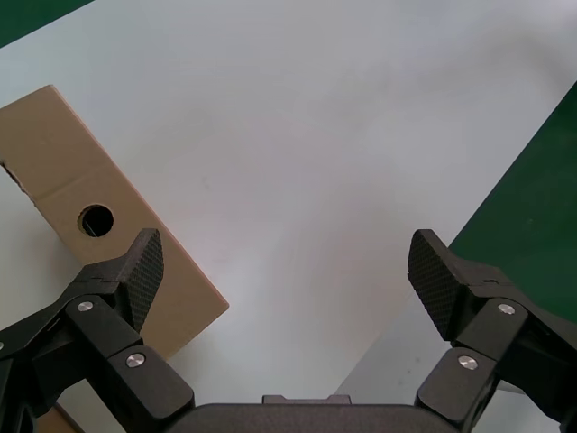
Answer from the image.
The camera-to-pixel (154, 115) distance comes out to 49.9 cm.
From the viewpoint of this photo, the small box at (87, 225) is 23.1 cm away.
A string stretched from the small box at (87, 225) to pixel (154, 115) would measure 30.5 cm.
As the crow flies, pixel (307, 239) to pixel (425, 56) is 39.6 cm.
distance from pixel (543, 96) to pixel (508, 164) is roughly 18.9 cm
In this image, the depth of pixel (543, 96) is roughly 79.1 cm.
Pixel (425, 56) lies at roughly 69.2 cm from the camera.
